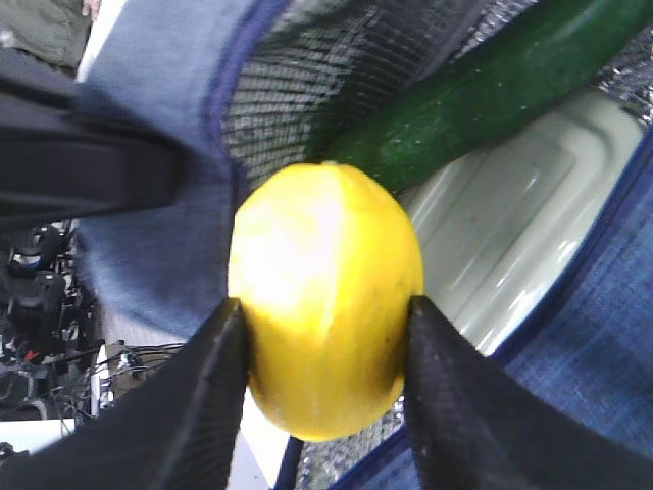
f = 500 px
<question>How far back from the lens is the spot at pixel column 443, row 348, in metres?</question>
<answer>0.091 m</answer>
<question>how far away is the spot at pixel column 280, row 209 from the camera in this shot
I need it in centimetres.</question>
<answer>10.7 cm</answer>
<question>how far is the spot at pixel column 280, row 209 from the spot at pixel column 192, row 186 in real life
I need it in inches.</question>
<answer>2.2 in</answer>
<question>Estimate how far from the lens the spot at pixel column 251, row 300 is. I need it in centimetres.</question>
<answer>10.6 cm</answer>
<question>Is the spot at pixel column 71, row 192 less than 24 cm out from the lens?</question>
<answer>Yep</answer>
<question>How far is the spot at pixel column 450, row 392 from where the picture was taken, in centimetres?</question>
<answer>8.0 cm</answer>
